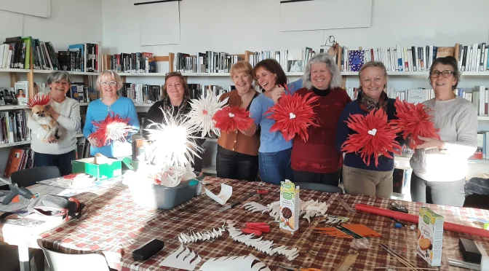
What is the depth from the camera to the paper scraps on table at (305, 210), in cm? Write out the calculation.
Edges: (265, 210), (327, 210)
Physical span across the view: about 31.6 cm
Apparent span = 327 - 265 = 62 px
Focal length: about 340 px
Distance = focal length * physical span / apparent span = 340 * 31.6 / 62 = 173.3 cm
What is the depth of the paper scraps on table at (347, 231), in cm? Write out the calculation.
Edges: (315, 230), (375, 231)
Physical span across the view: about 26.9 cm
Apparent span = sqrt((375 - 315)^2 + (231 - 230)^2) = 60 px
Distance = focal length * physical span / apparent span = 340 * 26.9 / 60 = 152.4 cm
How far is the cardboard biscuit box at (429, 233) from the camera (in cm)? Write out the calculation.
Edges: (432, 210), (429, 264)
Physical span across the view: about 20.0 cm
Apparent span = sqrt((432 - 429)^2 + (264 - 210)^2) = 54 px
Distance = focal length * physical span / apparent span = 340 * 20.0 / 54 = 125.9 cm
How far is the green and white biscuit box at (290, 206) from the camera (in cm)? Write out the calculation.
Edges: (289, 180), (289, 231)
Physical span across the view: about 22.9 cm
Apparent span = 231 - 180 = 51 px
Distance = focal length * physical span / apparent span = 340 * 22.9 / 51 = 152.7 cm
